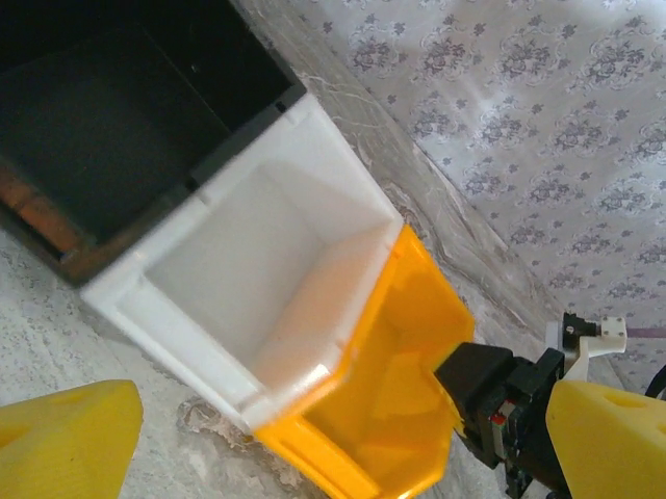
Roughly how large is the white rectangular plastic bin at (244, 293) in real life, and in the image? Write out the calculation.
Actual size: about 18.7 cm
Edge pixels: (165, 366), (375, 183)
Size in pixels = sqrt((375 - 165)^2 + (366 - 183)^2) = 279 px
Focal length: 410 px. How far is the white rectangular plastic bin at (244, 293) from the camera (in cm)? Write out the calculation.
Distance = focal length * actual size / size in pixels = 410 * 18.7 / 279 = 27.5 cm
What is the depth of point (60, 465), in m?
0.07
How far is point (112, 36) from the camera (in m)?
0.29
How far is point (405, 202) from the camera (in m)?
0.49
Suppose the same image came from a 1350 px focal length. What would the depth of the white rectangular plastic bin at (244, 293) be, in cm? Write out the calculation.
Distance = focal length * actual size / size in pixels = 1350 * 18.7 / 279 = 90.5 cm
